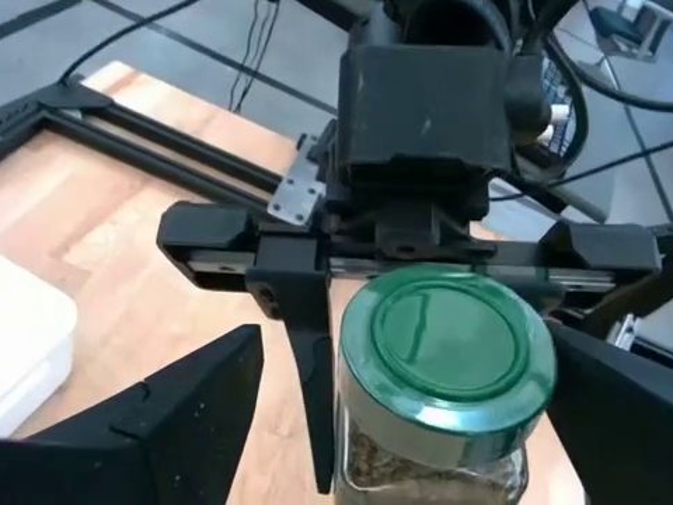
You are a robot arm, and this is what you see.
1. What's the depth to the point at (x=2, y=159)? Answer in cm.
approximately 49.8cm
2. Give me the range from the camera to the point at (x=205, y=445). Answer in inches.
approximately 3.0in
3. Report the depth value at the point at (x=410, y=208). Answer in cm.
approximately 16.2cm
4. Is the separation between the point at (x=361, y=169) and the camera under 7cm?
no
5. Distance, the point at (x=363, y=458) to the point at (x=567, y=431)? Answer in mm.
approximately 42mm
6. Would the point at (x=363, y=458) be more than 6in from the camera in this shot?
no
